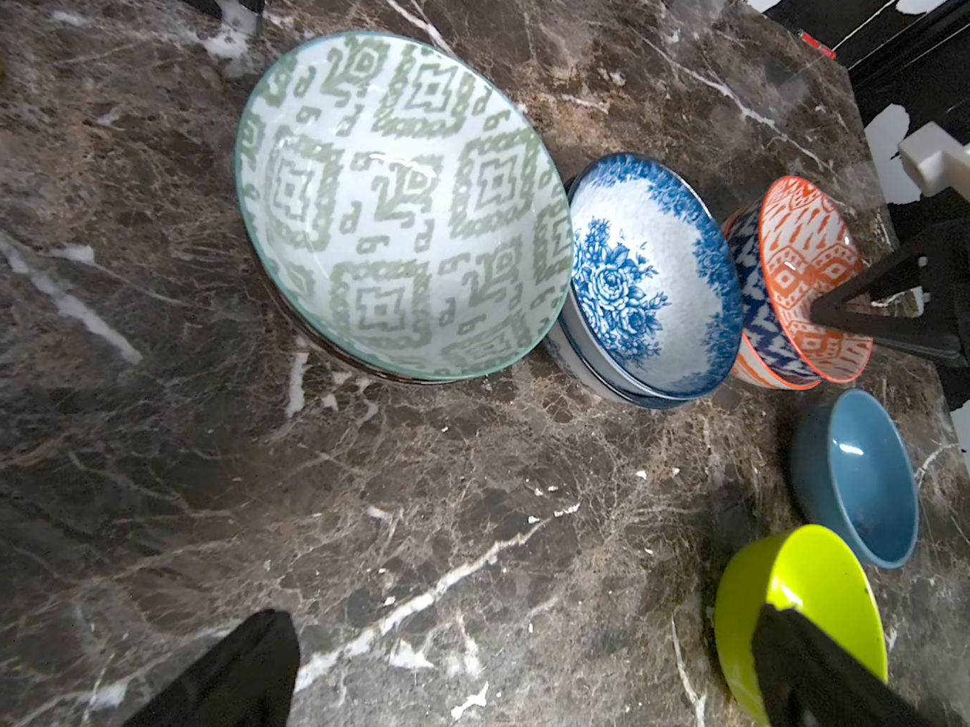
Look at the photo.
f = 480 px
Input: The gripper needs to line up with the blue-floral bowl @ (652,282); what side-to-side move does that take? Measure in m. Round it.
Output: 0.07 m to the right
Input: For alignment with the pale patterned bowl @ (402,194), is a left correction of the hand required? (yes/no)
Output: Yes
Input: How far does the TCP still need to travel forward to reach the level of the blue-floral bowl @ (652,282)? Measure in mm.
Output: 205 mm
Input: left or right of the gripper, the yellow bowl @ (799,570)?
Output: Right
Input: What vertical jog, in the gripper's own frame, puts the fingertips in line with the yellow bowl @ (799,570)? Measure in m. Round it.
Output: 0.15 m down
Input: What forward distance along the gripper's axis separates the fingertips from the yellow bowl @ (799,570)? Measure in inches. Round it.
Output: 6 in
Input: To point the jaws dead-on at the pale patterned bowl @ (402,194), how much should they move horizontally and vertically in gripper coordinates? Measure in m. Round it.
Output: 0.05 m to the left; 0.06 m up
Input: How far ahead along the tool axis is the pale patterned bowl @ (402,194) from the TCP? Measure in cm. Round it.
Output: 15 cm
